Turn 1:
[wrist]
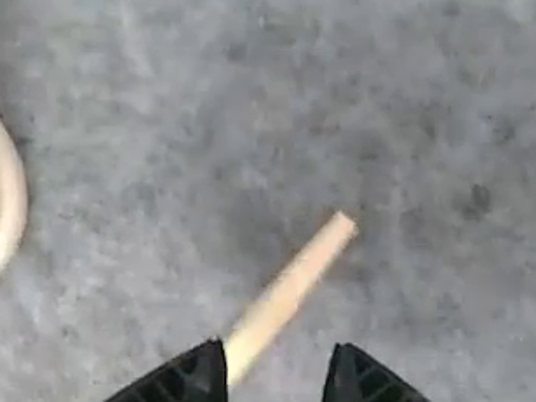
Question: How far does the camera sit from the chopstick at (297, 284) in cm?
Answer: around 13.2 centimetres

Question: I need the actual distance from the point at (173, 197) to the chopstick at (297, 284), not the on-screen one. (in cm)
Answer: around 2.6 centimetres

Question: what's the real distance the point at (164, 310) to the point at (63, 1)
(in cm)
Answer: around 5.5 centimetres

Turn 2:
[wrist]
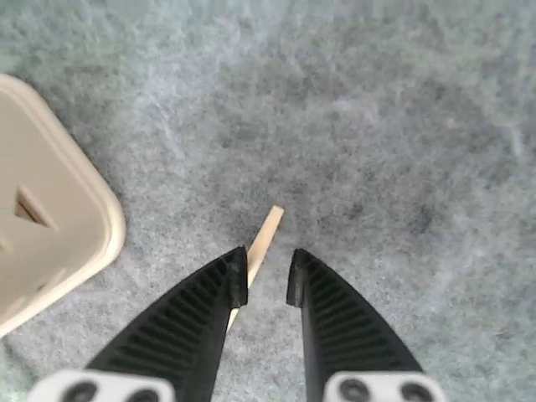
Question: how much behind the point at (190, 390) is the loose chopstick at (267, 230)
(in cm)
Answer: around 4.4 centimetres

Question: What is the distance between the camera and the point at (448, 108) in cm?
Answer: around 10.3 centimetres

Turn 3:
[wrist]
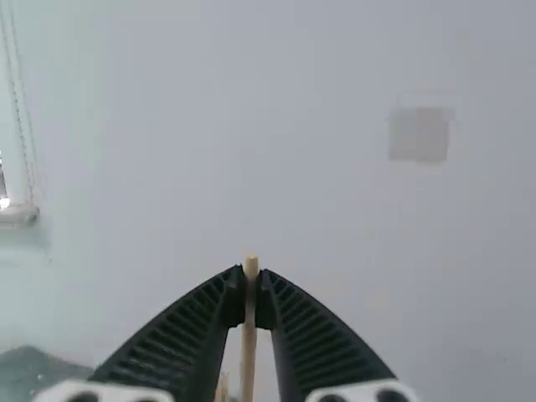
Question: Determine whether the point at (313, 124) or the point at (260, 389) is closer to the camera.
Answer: the point at (313, 124)

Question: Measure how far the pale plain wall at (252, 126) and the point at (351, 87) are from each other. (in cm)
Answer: around 12.1 centimetres

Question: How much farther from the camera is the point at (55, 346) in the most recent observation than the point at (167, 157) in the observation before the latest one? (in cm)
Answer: 52.8 centimetres

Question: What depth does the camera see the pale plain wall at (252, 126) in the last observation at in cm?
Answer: around 43.9 centimetres

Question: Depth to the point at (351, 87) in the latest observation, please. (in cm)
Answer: around 39.0 centimetres

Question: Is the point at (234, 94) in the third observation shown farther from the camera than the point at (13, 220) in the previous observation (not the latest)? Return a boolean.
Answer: true

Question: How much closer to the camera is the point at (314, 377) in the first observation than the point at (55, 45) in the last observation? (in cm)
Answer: 36.3 centimetres

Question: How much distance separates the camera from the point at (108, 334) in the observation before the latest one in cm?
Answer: around 14.4 centimetres

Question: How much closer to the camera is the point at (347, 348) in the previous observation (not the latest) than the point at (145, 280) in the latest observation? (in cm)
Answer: 46.1 centimetres

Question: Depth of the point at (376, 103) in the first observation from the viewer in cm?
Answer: around 12.5 centimetres

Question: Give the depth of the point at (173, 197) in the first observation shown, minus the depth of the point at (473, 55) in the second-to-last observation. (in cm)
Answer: 3.6 centimetres

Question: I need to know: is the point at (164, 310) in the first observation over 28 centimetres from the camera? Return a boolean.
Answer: false

